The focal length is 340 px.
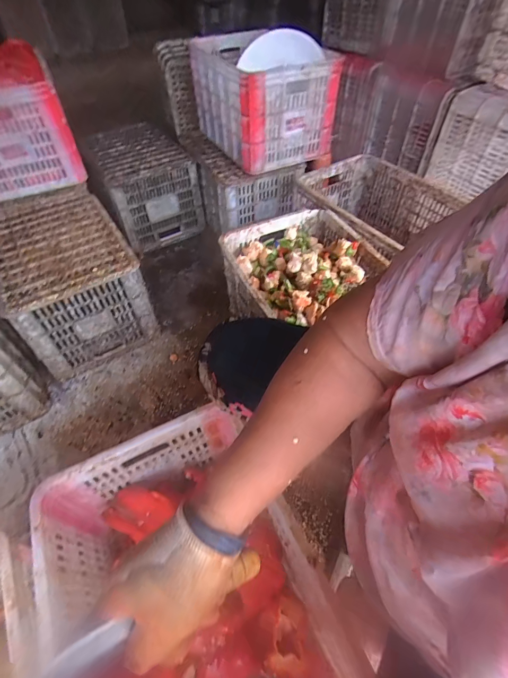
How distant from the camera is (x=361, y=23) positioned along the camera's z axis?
124.5cm

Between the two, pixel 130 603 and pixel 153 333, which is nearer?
pixel 130 603

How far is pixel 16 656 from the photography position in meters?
0.427

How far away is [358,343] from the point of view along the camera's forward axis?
0.298m

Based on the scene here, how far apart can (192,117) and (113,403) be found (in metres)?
1.231

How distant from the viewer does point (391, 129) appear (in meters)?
1.266

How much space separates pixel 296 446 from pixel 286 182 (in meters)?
1.195

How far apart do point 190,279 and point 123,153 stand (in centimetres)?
57.4

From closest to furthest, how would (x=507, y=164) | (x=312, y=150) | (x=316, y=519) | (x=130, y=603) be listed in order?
(x=130, y=603) < (x=316, y=519) < (x=507, y=164) < (x=312, y=150)

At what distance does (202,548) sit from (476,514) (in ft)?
0.575

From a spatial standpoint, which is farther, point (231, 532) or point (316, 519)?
point (316, 519)

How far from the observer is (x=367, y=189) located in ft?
4.462

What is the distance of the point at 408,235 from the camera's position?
1289 millimetres

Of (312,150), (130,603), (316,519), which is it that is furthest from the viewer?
(312,150)

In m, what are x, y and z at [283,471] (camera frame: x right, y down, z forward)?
(0.024, 0.107, 0.277)

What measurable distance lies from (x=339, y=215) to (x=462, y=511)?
0.969m

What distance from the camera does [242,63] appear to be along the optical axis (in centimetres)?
116.4

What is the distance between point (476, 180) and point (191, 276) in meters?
1.016

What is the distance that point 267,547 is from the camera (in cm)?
58.0

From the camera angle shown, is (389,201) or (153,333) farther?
(389,201)

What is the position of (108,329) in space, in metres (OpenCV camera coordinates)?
(-0.422, -0.027, 0.998)

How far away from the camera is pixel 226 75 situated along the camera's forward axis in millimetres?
1096

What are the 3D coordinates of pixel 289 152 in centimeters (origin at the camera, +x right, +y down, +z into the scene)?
(12.4, -64.6, 119.4)
